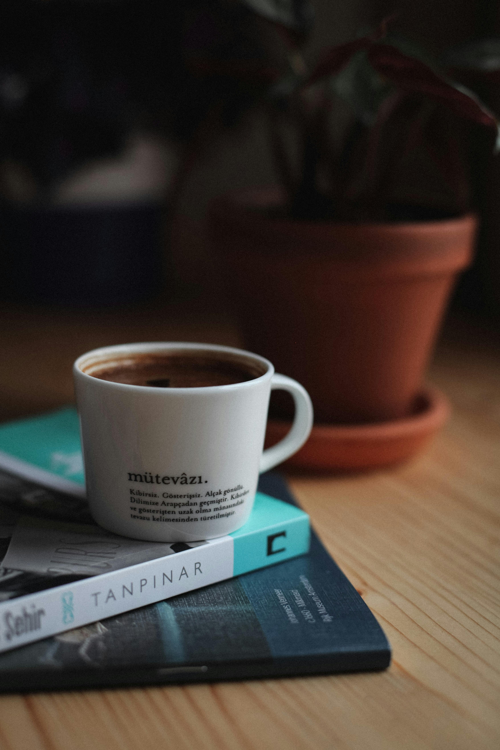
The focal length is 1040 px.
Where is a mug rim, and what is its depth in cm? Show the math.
Position in the image: (167, 347)
Opposite edges: (73, 364), (274, 368)
Apparent size = sqrt((274 - 73)**2 + (368 - 364)**2) = 201 px
Physical size ~ 9.7 cm
Distance = focal length * physical size / apparent size = 1040 * 9.7 / 201 = 50.2 cm
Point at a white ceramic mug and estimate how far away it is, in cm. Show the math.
Position in the image: (179, 445)
Opposite edges: (85, 459), (312, 423)
Apparent size = sqrt((312 - 85)**2 + (459 - 423)**2) = 230 px
Physical size ~ 10.2 cm
Distance = focal length * physical size / apparent size = 1040 * 10.2 / 230 = 46.1 cm
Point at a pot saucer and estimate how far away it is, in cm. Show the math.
Position in the image: (367, 437)
Opposite edges: (265, 446), (448, 416)
Apparent size = sqrt((448 - 265)**2 + (446 - 416)**2) = 185 px
Physical size ~ 10.6 cm
Distance = focal length * physical size / apparent size = 1040 * 10.6 / 185 = 59.6 cm
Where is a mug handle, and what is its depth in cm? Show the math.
Position in the image: (296, 427)
Opposite edges: (280, 463), (299, 383)
Apparent size = sqrt((299 - 280)**2 + (463 - 383)**2) = 82 px
Physical size ~ 4.0 cm
Distance = focal length * physical size / apparent size = 1040 * 4.0 / 82 = 50.7 cm
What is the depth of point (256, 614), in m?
0.442
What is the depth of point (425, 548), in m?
0.521
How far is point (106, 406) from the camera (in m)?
0.453
